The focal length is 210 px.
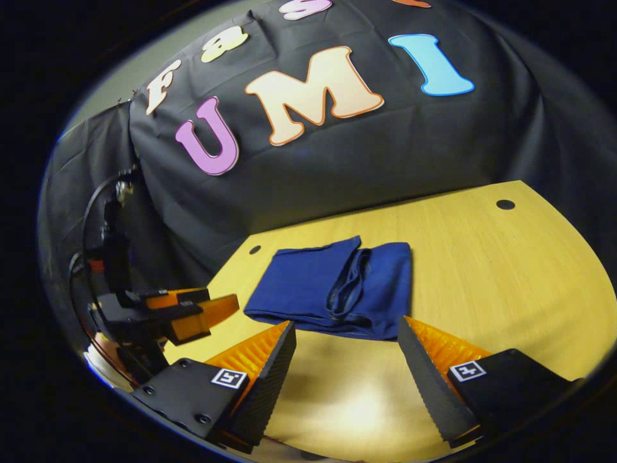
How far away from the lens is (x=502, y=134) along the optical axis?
0.352 metres

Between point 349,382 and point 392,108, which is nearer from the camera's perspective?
point 349,382

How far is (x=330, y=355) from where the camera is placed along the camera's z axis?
290mm

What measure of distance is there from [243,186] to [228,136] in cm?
23.3

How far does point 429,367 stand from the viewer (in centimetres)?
6.9

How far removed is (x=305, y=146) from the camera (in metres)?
0.600

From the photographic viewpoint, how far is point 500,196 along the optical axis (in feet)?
1.345

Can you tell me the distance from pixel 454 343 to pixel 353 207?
64.2cm

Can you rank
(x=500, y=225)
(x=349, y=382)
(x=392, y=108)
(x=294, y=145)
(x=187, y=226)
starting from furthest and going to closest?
(x=187, y=226)
(x=294, y=145)
(x=392, y=108)
(x=500, y=225)
(x=349, y=382)

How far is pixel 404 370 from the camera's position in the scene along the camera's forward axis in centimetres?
20.9

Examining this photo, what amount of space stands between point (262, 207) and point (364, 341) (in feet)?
2.160

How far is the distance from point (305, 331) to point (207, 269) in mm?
989

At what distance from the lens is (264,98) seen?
0.518 m

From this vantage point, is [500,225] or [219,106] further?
[219,106]

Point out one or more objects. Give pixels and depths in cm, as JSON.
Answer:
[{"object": "jeans", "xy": [387, 287], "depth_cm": 34.0}]

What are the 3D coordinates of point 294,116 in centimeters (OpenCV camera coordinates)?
(-6.1, -40.0, 54.3)

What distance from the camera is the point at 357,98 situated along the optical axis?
45.8cm

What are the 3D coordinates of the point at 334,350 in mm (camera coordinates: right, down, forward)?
(35, 230, 297)
